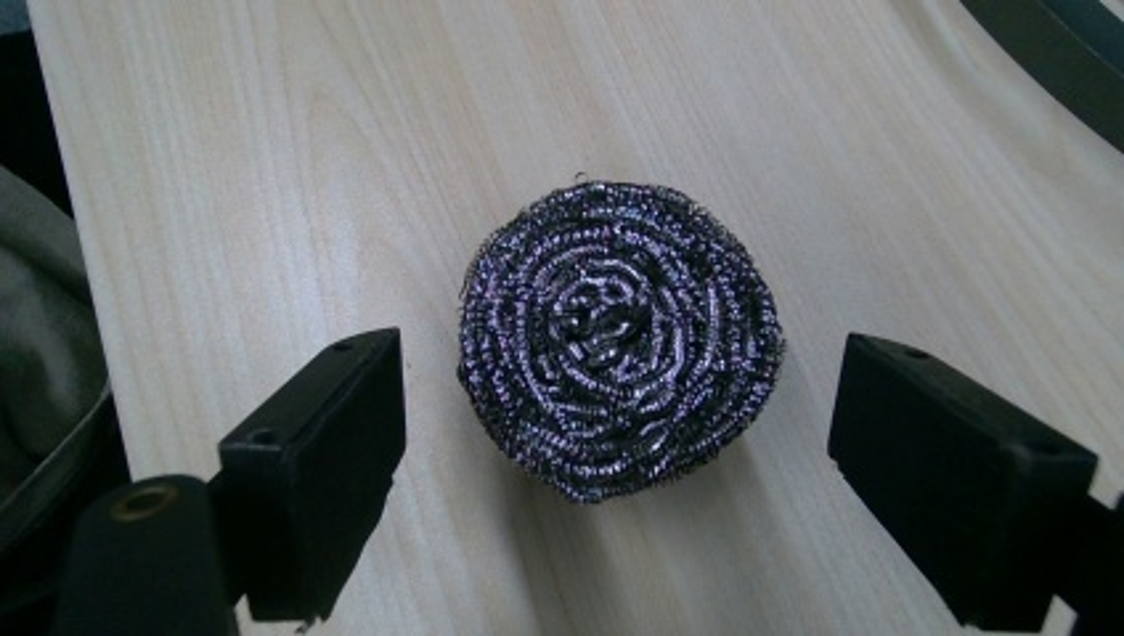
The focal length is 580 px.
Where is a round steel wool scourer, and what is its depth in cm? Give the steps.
Location: (621, 337)
Edges: (477, 415), (749, 257)
Size in pixels = sqrt((749 - 477)^2 + (415 - 257)^2) = 315 px
True size: about 5.6 cm
Depth = focal length * true size / size in pixels = 580 * 5.6 / 315 = 10.3 cm
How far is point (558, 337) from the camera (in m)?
0.097
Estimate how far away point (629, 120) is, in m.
0.146
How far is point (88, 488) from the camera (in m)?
0.223
